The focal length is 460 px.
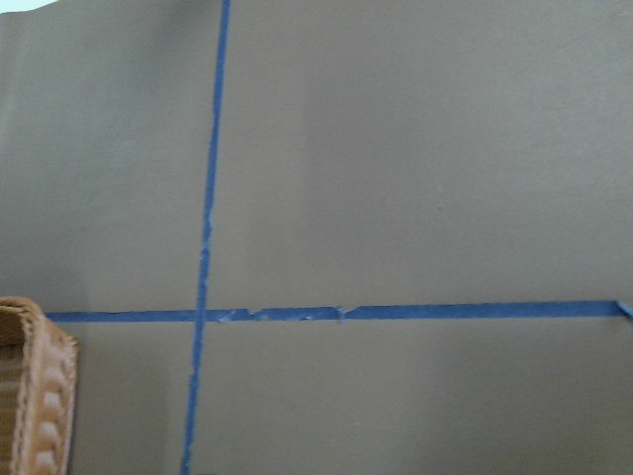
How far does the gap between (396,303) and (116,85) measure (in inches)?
15.42

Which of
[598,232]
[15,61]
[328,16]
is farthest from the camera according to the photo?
[15,61]

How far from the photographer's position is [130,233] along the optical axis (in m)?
0.45

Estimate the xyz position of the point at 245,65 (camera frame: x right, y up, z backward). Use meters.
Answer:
(-0.070, 0.165, -0.443)

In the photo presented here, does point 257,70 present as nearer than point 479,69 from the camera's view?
No

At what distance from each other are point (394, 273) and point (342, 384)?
0.09 metres

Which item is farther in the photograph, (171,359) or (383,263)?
(171,359)

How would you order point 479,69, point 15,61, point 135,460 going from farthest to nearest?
point 15,61, point 135,460, point 479,69

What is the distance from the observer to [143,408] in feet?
1.28

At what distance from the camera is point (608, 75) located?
320 millimetres

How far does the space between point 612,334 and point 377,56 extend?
0.902 ft

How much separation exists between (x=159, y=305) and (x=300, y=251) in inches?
5.58

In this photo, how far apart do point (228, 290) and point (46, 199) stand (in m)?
0.26

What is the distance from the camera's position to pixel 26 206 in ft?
1.68

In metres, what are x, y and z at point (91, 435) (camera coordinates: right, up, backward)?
(-0.199, -0.176, -0.402)

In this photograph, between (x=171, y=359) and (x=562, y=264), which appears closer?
(x=562, y=264)

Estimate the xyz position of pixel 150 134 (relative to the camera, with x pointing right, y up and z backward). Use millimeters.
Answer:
(-170, 104, -467)

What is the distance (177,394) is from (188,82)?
0.985 feet

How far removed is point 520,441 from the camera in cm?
28.7

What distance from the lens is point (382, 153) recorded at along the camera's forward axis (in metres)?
0.37

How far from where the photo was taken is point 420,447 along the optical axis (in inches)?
12.06

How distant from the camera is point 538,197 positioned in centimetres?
31.8

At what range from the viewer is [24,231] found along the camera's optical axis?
0.50 m
